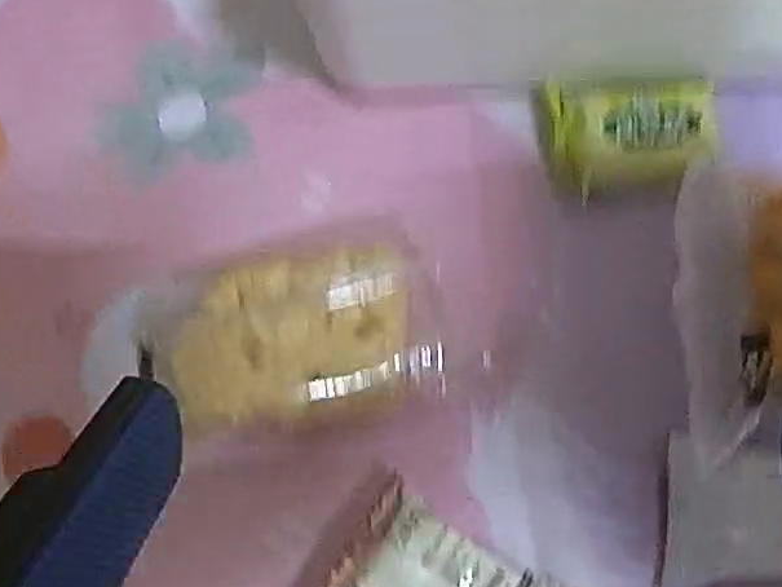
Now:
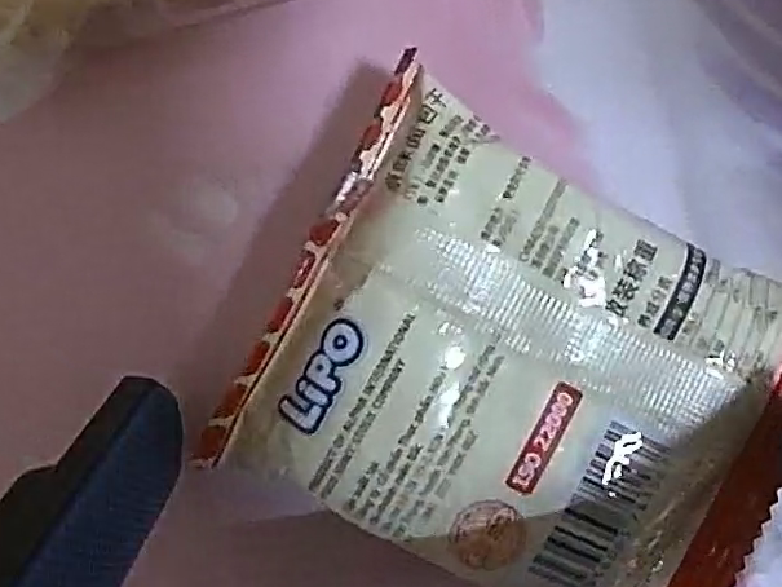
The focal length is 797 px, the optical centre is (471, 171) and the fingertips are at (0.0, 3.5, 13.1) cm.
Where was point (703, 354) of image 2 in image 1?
out of view
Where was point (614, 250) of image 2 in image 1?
[484, 571]
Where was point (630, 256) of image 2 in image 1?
[492, 574]
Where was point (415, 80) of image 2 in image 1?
[399, 488]
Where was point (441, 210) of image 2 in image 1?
[404, 547]
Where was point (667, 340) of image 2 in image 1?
out of view
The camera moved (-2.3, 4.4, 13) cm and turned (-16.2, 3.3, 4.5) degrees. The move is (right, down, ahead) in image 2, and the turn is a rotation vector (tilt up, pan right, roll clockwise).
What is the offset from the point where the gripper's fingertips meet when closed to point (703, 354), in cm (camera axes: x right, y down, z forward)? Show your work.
In image 1: out of view, so can't triangulate
Depth by eye ~ 11.2 cm
Right of the camera ~ 3.4 cm
Down from the camera ~ 2.7 cm
From the fingertips = (right, down, depth) - fingertips = (3.4, 2.7, 11.2) - (0.0, 3.5, 13.1) = (3.4, -0.8, -1.9) cm
Between the fingers? maybe
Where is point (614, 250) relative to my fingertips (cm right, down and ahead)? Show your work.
In image 1: (484, 571)
Lens distortion: large, but it mostly cancels out here
Without the rotation = (484, 571) rotated by (16.2, -3.3, -4.5) degrees = (459, 318)
Disparity in x = 459 - 614 = -155 px
Pixels from centre = 459 - 471 = -12 px
Depth = (focal length * move right - pixels from centre * move ahead) / disparity = (797 * (-2.3) - (-12) * 13) / (-155) = (-1833.1 - (-156)) / (-155) = -1677.1 / (-155) = 10.8 cm
Right of the camera = (x - centre x) * depth / focal length = (614 - 471) * 10.8 / 797 = 1.9 cm
Down from the camera = (y - centre y) * depth / focal length = (250 - 171) * 10.8 / 797 = 1.1 cm
From the fingertips = (right, down, depth) - fingertips = (1.9, 1.1, 10.8) - (0.0, 3.5, 13.1) = (1.9, -2.4, -2.3) cm
Between the fingers? no
